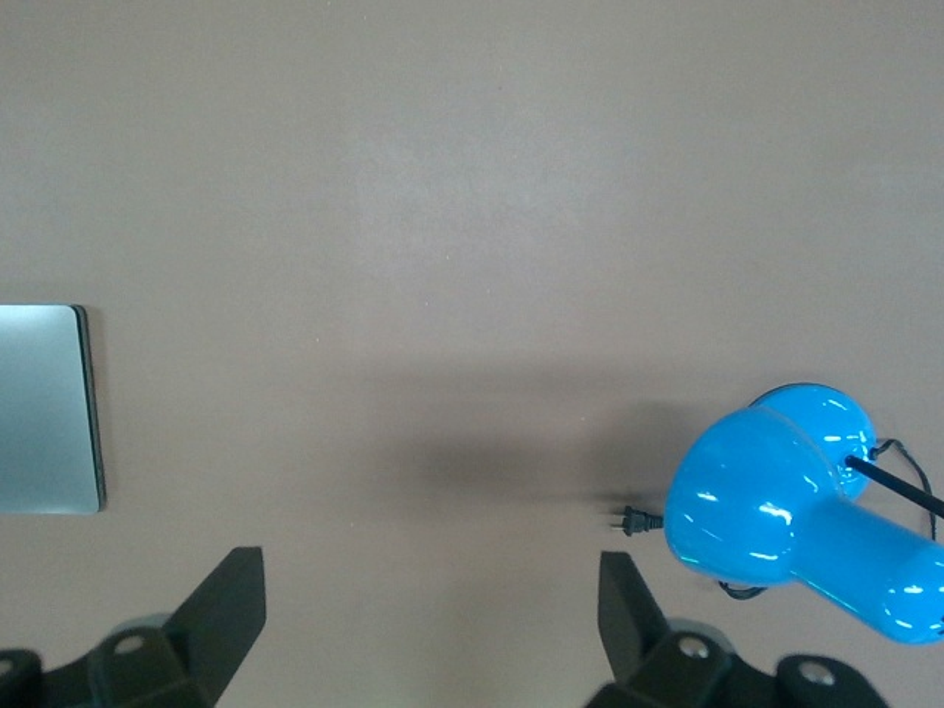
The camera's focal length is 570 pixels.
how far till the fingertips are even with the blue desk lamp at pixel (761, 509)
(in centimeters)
That'd be 15.2 cm.

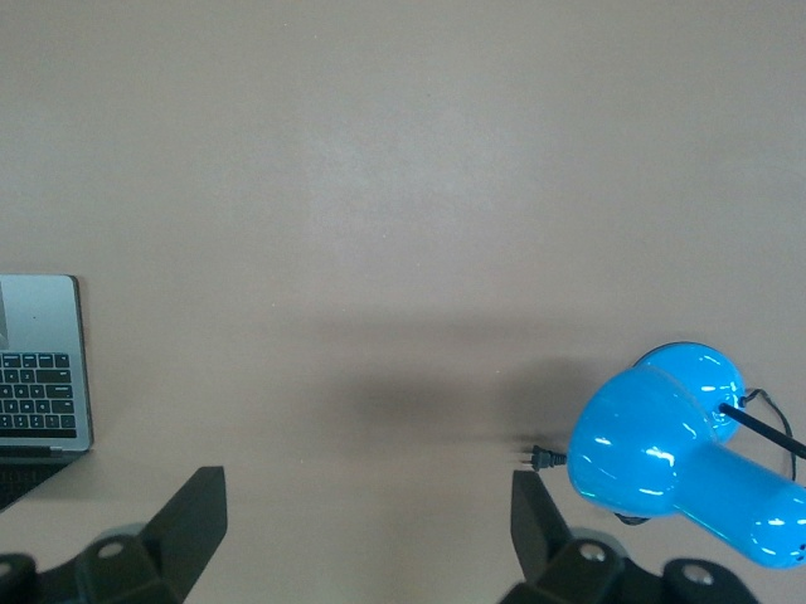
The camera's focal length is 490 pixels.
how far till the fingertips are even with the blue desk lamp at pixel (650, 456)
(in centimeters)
That'd be 15.7 cm.

